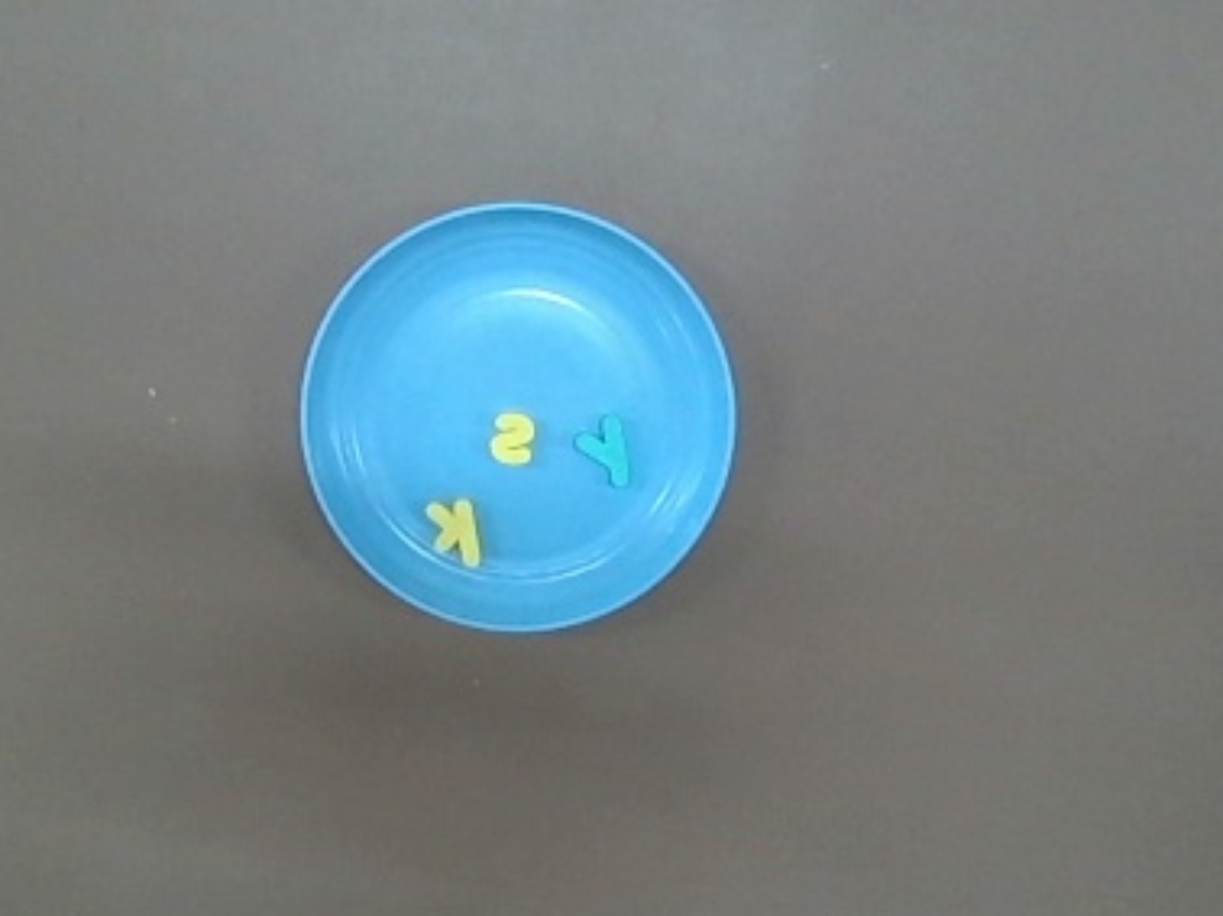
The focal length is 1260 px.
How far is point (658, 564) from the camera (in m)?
0.59
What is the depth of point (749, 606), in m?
0.62
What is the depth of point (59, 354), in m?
0.59
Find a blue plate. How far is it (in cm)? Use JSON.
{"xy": [516, 377], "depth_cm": 58.7}
